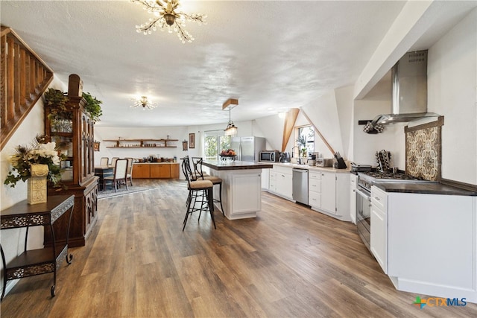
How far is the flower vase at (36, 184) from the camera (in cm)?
199.1
